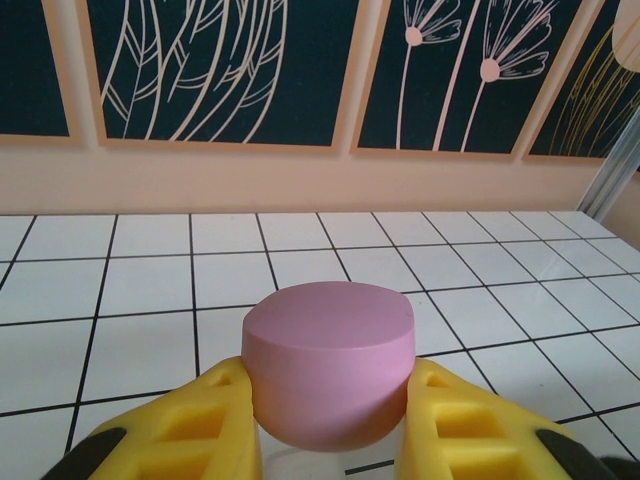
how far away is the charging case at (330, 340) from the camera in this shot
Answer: 7.5 centimetres
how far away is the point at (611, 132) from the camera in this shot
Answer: 75.9 centimetres
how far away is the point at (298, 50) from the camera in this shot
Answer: 50.8 centimetres
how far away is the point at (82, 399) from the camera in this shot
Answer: 34.0 centimetres
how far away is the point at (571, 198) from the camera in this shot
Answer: 83.9 centimetres
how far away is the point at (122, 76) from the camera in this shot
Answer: 46.8 centimetres
